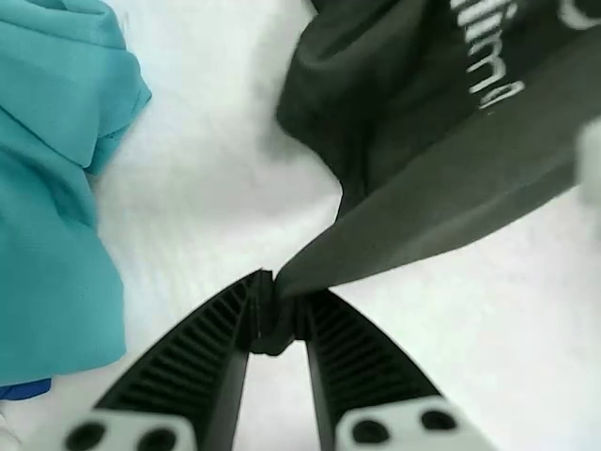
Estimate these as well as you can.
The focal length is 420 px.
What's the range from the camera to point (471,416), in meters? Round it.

0.21 m

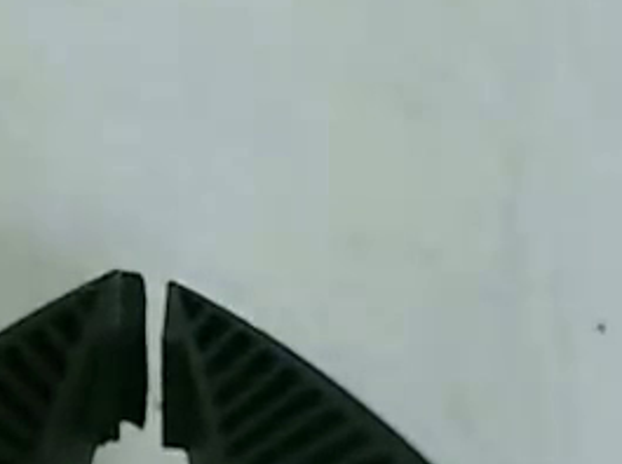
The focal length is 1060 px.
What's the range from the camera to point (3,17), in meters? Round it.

0.14 m

